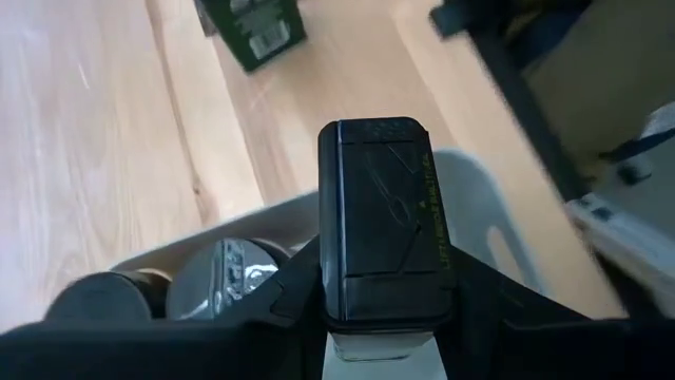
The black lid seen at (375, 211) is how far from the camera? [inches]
3.2 inches
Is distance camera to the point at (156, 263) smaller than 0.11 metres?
no
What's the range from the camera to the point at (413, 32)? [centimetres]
26.1 centimetres
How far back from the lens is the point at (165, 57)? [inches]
11.1 inches
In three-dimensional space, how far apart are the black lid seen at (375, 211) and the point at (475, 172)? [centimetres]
11.7 centimetres
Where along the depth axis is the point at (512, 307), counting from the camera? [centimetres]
6.0 centimetres
